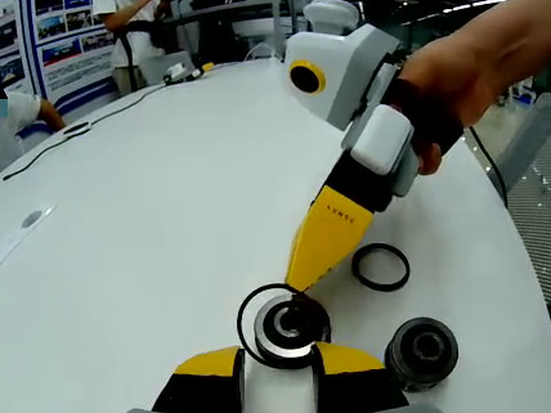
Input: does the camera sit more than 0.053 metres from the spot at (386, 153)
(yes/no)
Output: yes
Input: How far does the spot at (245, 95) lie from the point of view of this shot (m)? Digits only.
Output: 0.646
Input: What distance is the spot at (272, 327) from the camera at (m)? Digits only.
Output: 0.135
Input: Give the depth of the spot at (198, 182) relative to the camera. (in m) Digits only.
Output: 0.305
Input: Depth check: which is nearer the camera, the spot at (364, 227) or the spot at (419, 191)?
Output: spot at (364, 227)
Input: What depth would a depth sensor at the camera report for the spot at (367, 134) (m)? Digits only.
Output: 0.117
